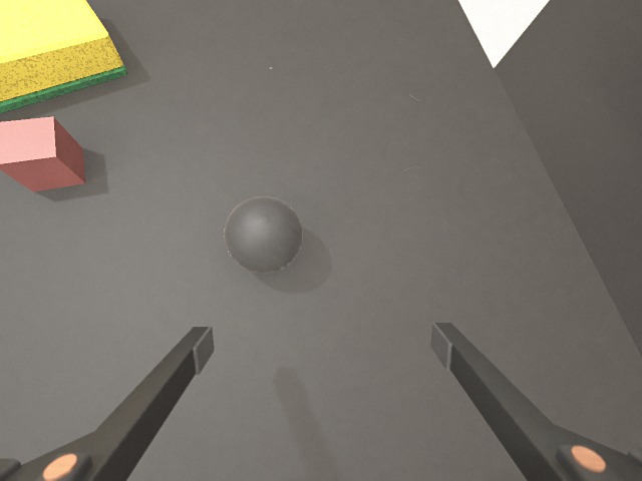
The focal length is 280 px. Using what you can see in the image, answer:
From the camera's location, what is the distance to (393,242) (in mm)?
195

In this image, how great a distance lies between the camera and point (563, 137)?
0.36m

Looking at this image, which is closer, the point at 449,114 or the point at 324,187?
the point at 324,187

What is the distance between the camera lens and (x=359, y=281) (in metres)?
0.18

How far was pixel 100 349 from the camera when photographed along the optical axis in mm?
144

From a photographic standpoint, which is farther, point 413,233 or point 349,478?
point 413,233

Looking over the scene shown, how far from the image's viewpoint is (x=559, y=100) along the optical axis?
36.4 cm

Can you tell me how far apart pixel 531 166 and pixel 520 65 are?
0.888 ft

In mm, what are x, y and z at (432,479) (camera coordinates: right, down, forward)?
(59, 127, 150)

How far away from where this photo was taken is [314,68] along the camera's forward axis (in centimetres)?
23.9

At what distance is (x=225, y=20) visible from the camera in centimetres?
24.0

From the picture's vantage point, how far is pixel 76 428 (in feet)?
0.43

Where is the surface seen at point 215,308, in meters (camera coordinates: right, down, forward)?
(-0.060, 0.038, 0.160)

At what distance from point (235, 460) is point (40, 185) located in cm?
18.4

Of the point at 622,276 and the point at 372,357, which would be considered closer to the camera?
the point at 372,357

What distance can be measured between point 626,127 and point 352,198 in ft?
1.10

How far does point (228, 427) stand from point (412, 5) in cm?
39.9
